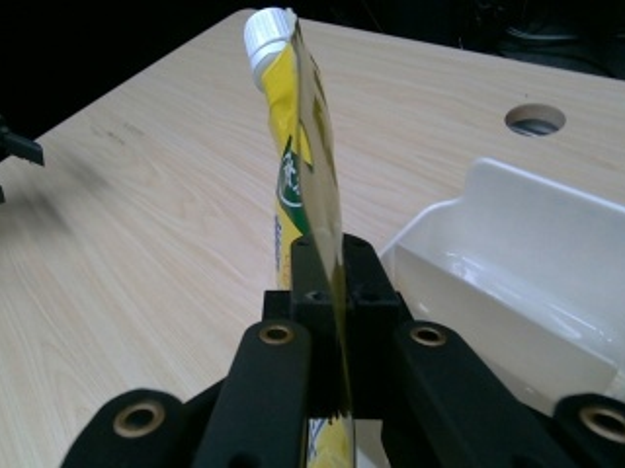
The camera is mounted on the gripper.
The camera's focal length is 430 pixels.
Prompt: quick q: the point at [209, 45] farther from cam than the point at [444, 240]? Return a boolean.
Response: true

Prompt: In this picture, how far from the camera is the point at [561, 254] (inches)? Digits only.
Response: 10.0

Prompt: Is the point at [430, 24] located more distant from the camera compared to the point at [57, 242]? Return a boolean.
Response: true

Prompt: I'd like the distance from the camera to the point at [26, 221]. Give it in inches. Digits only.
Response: 18.5

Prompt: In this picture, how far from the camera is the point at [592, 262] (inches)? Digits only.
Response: 9.5

